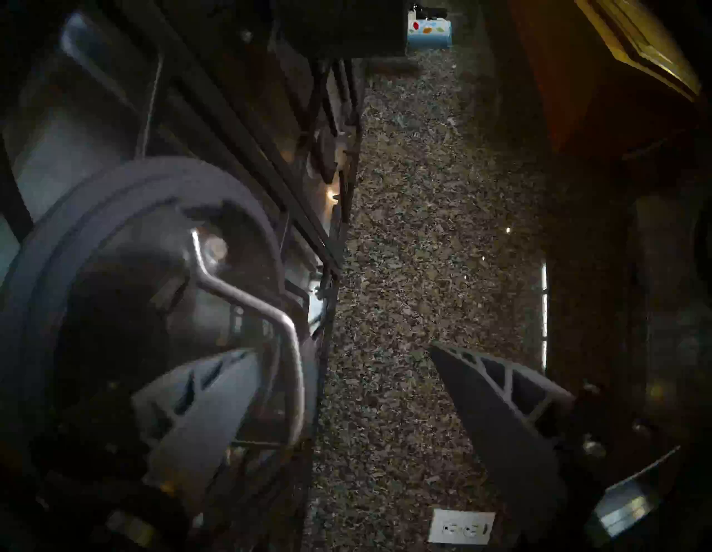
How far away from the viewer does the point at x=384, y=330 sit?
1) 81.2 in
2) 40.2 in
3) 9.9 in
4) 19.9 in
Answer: 4
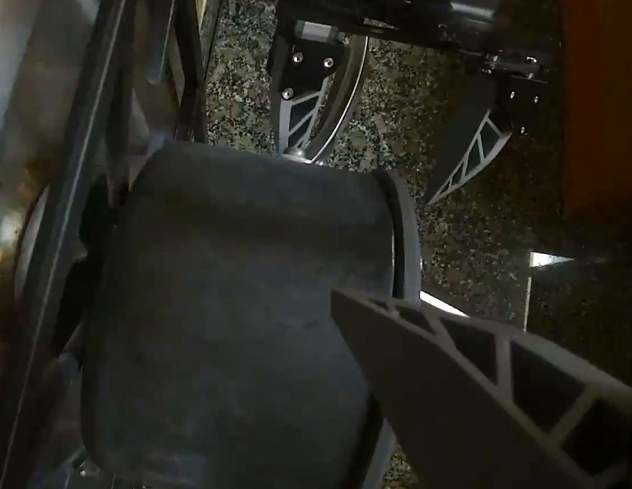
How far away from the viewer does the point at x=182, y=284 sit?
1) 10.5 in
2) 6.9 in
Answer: 2
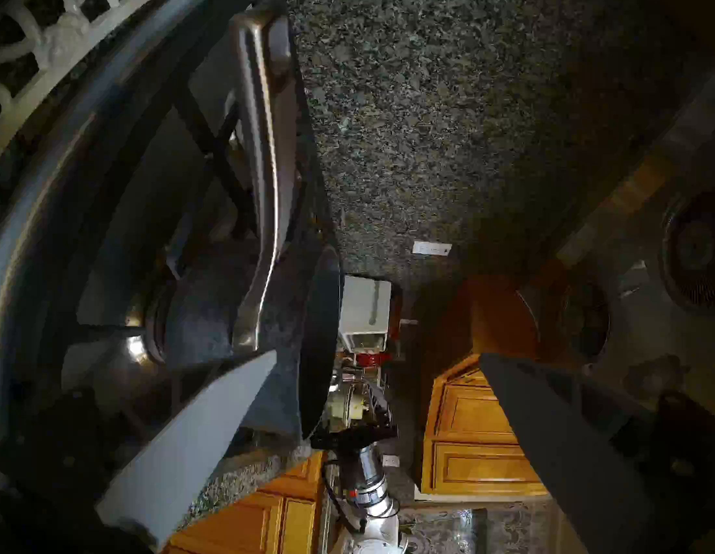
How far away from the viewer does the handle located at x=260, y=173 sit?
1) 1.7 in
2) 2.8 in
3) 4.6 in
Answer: 3
